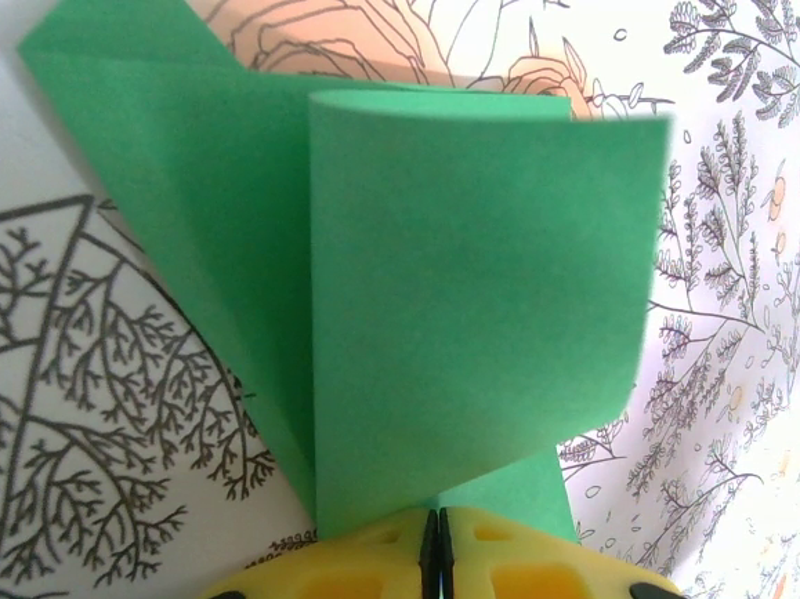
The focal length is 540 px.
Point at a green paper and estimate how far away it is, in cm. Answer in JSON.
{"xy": [484, 233], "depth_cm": 6.5}
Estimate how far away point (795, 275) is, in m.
0.199
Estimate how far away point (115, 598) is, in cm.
6.2
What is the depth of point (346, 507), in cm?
7.8
